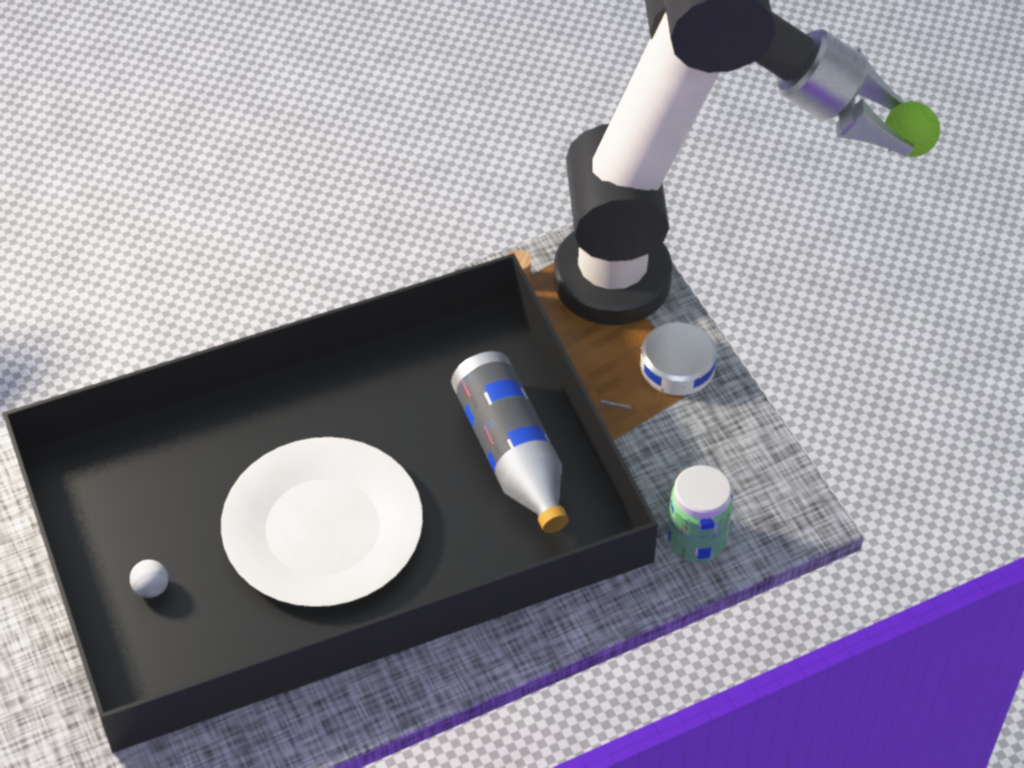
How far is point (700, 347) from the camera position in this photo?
2408mm

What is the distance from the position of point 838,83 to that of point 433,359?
21.86 inches

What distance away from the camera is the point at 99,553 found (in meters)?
2.284

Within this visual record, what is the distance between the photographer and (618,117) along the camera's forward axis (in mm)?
2284

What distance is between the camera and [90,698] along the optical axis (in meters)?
2.184

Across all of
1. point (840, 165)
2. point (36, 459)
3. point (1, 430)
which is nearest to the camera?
point (36, 459)

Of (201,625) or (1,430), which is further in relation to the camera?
(1,430)

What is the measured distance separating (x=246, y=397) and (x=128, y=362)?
1191 millimetres

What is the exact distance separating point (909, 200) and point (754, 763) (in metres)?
1.997

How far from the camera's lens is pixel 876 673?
1911mm

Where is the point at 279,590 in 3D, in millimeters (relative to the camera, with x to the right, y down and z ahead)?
(-245, 217, 2238)

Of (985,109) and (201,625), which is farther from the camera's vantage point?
(985,109)

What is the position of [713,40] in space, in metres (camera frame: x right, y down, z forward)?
(0.202, -0.344, 2.128)

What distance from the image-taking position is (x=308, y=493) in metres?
2.325

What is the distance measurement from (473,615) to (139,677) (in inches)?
13.79

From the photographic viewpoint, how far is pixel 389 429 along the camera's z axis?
238.1 cm

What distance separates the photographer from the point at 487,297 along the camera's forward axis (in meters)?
2.478
